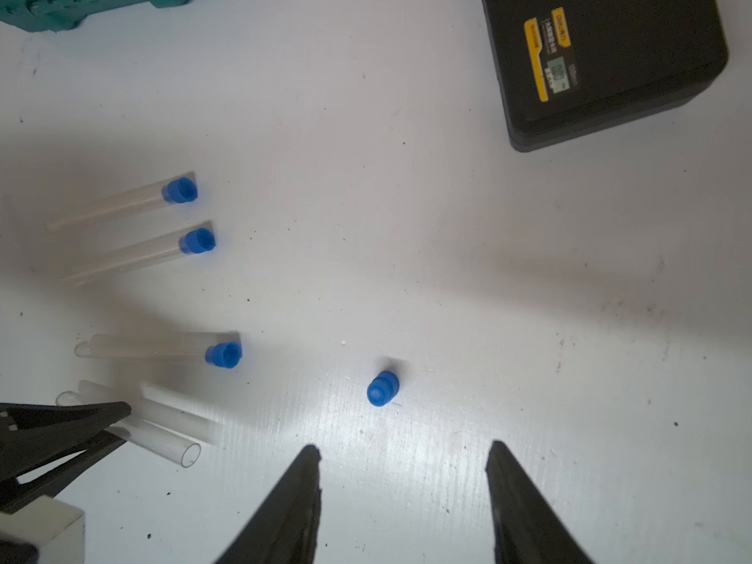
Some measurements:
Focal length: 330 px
If things can only be pushed leftward in the camera's view, which of the loose stopper at x=382, y=389 or the blue stopper at x=224, y=354 should be pushed to widen the gap between them?
=> the blue stopper
An arm moving in from the image's right side grabs the first object it reaches horizontally. Which is it, the loose stopper at x=382, y=389 or the blue stopper at x=224, y=354?
=> the loose stopper
